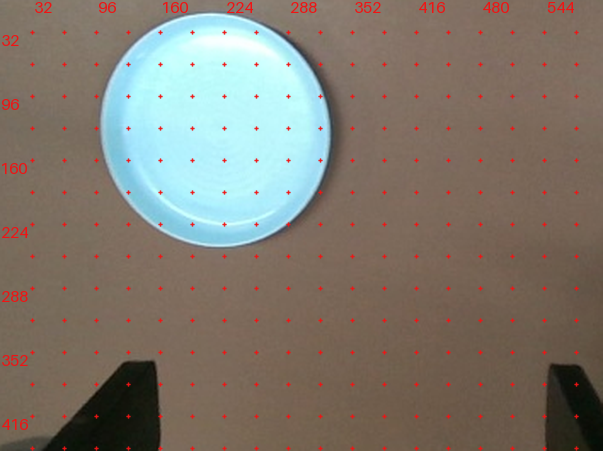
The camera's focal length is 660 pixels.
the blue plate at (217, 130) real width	18.7 cm
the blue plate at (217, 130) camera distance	53.1 cm
